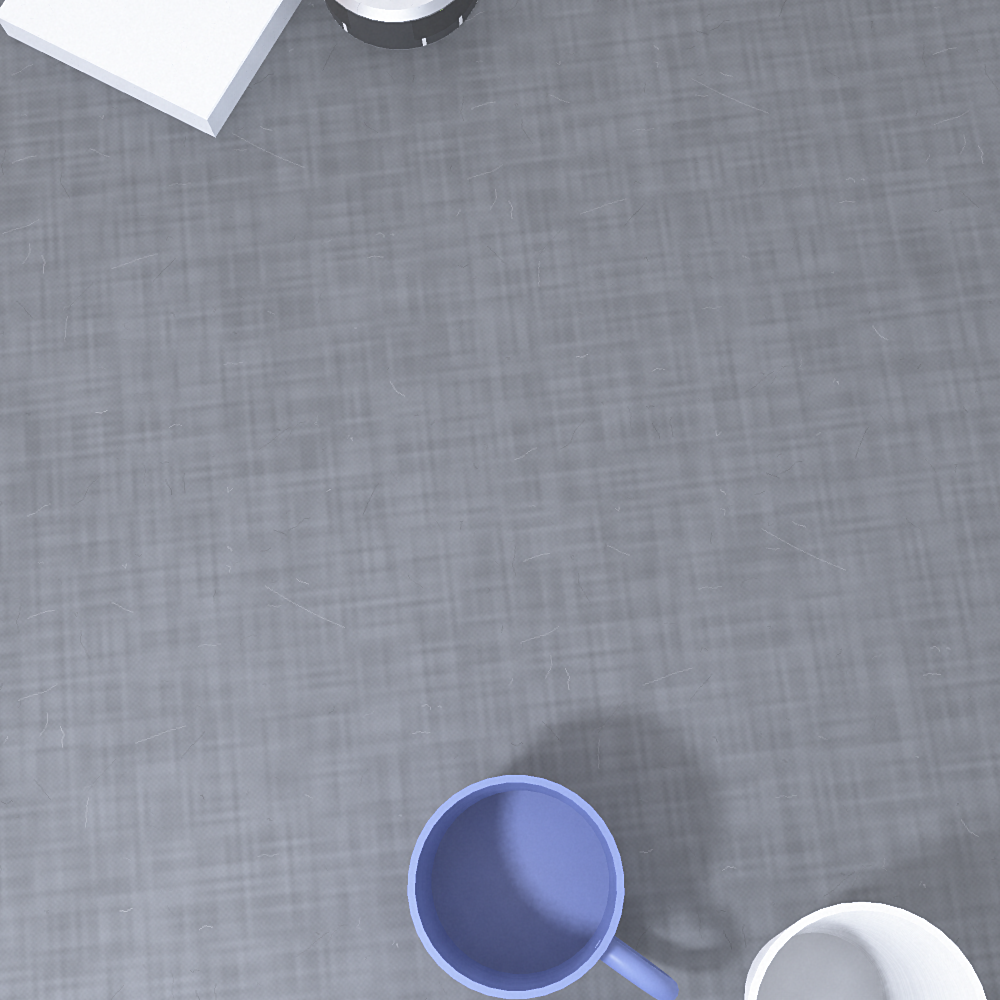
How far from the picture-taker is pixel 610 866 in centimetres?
63.0

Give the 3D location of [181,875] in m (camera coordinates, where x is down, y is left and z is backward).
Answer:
(0.172, 0.146, -0.674)

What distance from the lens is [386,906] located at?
2.192ft

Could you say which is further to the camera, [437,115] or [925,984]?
[437,115]

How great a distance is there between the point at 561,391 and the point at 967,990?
0.325m

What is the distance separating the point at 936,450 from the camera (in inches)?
27.88

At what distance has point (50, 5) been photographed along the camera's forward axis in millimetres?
758

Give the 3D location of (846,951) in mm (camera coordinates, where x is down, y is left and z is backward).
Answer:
(200, -154, -653)

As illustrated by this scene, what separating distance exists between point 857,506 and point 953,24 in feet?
0.862

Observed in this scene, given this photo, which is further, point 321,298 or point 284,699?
point 321,298

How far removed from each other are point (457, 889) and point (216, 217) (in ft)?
1.160

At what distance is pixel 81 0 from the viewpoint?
758mm

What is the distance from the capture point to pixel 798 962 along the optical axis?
65.2cm

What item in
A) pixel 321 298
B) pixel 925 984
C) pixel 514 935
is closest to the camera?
pixel 925 984

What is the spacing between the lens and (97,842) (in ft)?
2.228

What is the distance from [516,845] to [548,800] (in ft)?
0.081

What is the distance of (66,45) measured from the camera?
75.2cm

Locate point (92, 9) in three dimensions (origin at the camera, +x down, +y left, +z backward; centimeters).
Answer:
(-25.2, 20.9, -75.7)

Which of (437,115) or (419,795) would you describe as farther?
(437,115)

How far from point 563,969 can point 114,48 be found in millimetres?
500

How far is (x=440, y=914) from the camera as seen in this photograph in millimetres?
662

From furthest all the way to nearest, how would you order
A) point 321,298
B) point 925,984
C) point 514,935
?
point 321,298 → point 514,935 → point 925,984

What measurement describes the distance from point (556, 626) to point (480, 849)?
10.8 centimetres
